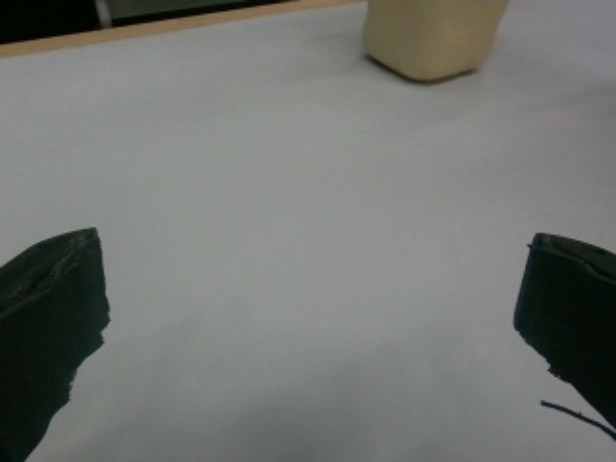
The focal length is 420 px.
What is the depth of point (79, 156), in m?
0.249
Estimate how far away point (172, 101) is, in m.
0.300
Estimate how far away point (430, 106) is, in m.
0.296
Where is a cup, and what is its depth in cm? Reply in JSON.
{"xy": [437, 37], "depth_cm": 29.2}
